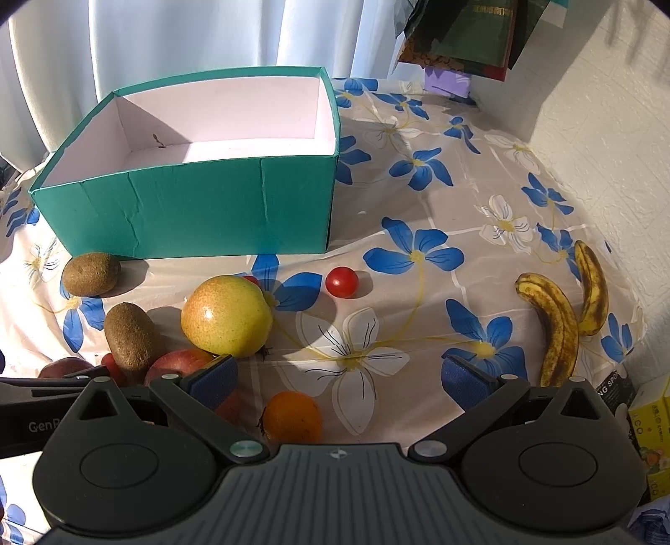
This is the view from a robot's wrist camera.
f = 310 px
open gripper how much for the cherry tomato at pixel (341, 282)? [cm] 2.8
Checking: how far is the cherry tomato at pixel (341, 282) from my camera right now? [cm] 25.4
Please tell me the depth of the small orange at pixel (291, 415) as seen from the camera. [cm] 17.9
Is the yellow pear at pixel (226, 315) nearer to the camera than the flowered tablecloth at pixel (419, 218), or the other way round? yellow pear
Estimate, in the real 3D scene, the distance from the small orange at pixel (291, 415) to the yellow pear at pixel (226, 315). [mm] 74
